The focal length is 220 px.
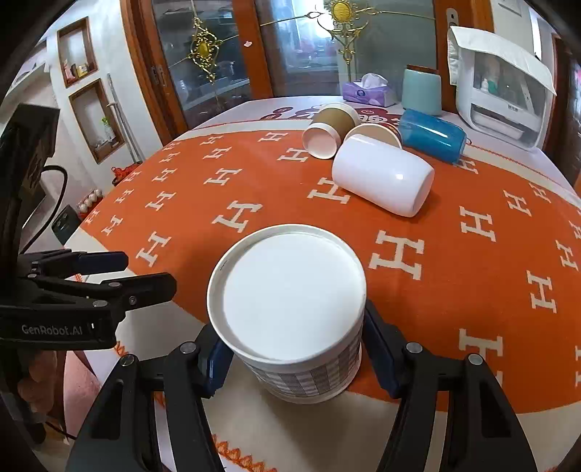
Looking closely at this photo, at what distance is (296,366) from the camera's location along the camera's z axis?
60mm

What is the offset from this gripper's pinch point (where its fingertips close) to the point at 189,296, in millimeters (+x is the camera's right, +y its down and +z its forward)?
(-101, 7, 51)

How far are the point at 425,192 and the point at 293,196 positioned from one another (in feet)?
0.470

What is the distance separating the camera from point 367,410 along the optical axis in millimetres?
106

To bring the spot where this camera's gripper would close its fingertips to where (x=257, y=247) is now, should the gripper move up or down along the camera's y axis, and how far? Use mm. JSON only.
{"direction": "up", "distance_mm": 37}

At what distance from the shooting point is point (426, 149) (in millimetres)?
280

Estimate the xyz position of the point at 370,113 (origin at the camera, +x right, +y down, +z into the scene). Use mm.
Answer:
(173, -334, 454)

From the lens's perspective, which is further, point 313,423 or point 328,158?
point 328,158

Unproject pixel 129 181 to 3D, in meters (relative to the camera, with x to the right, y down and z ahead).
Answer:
(-0.431, -0.171, 0.421)

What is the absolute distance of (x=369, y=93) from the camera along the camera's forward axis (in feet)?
1.578

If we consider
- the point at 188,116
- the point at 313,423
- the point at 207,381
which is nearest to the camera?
the point at 207,381

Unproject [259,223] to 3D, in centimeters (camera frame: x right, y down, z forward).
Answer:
(-4.3, -2.6, 22.8)

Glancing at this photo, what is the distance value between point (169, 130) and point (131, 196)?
1.032 metres

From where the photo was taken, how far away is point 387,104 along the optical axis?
488 mm

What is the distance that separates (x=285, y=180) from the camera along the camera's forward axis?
0.276m

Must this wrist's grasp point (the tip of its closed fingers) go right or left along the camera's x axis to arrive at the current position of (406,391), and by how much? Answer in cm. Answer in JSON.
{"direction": "right", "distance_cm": 3.3}

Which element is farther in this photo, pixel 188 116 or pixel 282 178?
pixel 188 116

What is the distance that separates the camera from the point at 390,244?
188 mm

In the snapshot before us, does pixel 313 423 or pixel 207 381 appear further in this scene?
pixel 313 423

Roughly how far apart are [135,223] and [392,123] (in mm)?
528

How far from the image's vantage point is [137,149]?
3.857ft

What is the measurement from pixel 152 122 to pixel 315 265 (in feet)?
5.015

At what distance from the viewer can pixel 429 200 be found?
0.219 metres

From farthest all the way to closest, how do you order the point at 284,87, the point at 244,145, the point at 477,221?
1. the point at 284,87
2. the point at 244,145
3. the point at 477,221

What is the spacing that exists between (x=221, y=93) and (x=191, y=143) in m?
1.323

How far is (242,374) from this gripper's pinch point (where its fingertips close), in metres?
0.065

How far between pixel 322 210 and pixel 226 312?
17.6 centimetres
